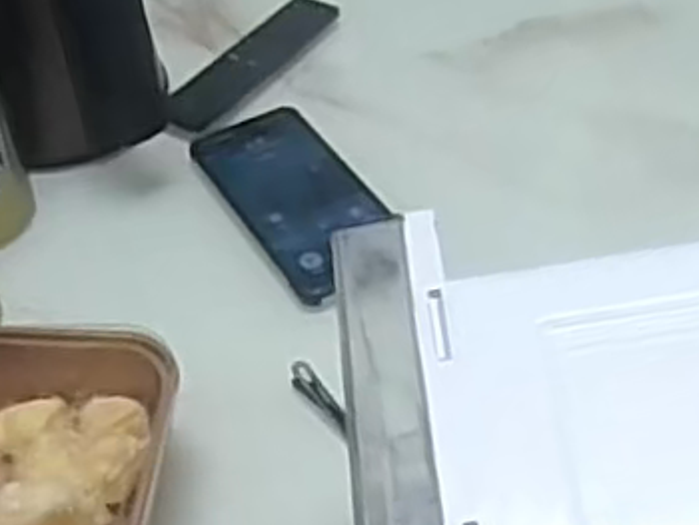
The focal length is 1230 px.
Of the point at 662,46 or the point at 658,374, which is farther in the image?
the point at 662,46

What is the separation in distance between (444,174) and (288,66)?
0.163m

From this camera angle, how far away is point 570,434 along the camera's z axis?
0.388 m

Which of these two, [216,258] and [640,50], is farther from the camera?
[640,50]

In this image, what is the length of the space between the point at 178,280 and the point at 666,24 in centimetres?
39.3

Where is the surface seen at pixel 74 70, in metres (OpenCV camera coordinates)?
(-0.168, -0.117, 0.741)

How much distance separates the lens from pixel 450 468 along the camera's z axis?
1.277 feet

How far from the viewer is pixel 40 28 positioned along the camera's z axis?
732mm

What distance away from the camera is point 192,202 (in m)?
0.747

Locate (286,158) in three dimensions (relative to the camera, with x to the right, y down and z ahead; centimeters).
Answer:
(-3.9, -6.4, 75.9)

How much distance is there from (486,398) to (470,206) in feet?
1.099

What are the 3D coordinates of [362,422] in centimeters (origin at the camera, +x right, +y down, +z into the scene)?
(0.4, 5.2, 40.7)

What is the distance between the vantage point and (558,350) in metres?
0.408

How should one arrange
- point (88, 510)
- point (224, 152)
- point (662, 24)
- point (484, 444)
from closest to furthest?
1. point (484, 444)
2. point (88, 510)
3. point (224, 152)
4. point (662, 24)

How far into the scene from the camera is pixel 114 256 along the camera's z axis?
719 mm

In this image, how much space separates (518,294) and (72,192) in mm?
412

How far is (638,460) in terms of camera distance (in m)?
0.383

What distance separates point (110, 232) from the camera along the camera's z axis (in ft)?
2.405

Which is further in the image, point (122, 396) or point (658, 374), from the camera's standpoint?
point (122, 396)

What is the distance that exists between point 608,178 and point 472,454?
15.13 inches

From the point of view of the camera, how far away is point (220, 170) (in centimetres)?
75.8

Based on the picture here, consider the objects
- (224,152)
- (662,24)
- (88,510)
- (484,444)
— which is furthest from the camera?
(662,24)

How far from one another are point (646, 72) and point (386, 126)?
0.176 m
